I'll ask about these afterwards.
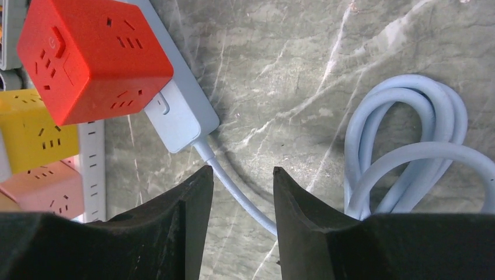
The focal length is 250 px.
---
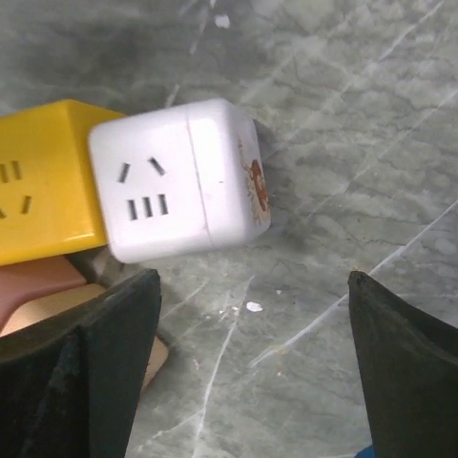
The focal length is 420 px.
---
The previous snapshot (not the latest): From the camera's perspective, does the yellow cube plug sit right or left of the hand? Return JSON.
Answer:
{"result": "left"}
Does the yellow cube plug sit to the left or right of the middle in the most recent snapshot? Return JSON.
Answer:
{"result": "left"}
